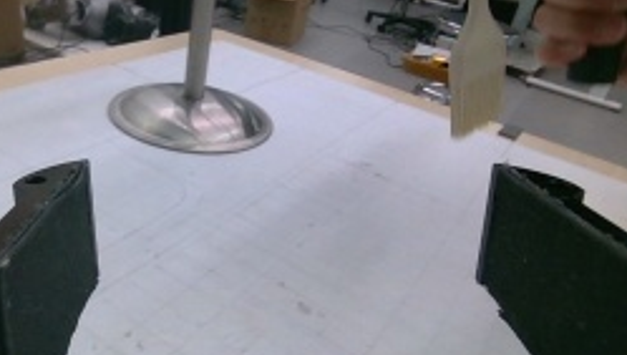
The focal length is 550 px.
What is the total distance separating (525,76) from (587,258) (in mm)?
3572

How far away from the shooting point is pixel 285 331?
0.28 meters

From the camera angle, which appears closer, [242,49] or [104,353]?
[104,353]

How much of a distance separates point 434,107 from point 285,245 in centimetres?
36.4

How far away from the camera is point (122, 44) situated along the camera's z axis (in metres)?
2.43

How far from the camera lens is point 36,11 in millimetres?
2375

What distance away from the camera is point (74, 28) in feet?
7.71

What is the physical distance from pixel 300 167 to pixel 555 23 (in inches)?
8.38

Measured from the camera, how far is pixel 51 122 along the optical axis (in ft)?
1.38

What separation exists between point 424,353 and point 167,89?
342 mm

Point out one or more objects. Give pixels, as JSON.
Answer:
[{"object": "blade", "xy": [477, 56]}]

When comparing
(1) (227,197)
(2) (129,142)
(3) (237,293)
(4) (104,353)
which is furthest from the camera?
(2) (129,142)

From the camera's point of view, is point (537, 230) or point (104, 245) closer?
point (537, 230)

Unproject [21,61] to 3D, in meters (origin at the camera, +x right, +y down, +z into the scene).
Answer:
(-1.192, -0.475, 2.083)

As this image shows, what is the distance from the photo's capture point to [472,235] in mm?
412

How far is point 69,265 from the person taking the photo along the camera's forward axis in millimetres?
82

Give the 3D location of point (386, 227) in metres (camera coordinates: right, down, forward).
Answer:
(0.049, 0.035, 0.395)

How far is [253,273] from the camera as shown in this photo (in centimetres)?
31.6
